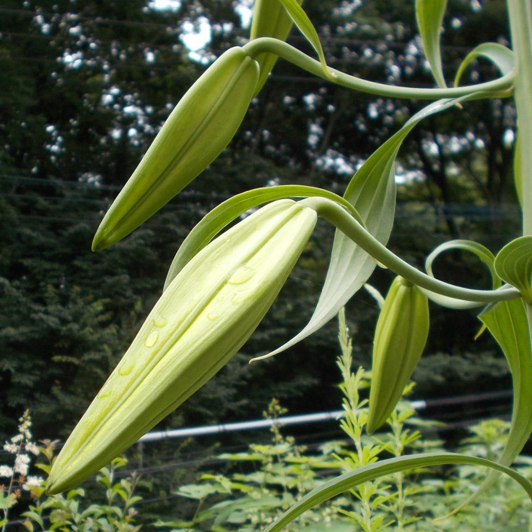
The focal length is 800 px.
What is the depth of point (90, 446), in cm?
23.9
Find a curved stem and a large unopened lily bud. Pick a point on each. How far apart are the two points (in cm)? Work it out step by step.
Curved stem: at (374, 85), depth ~ 31.6 cm
Large unopened lily bud: at (188, 336), depth ~ 24.8 cm
Offset in the image plane ~ 12.5 cm
Depth offset = 31.6 - 24.8 = 6.8 cm
Total distance = sqrt(offset in the image plane**2 + depth offset**2) = sqrt(12.5**2 + 6.8**2) = 14.2 cm
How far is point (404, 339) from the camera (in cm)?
37.9
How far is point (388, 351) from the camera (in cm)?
38.3
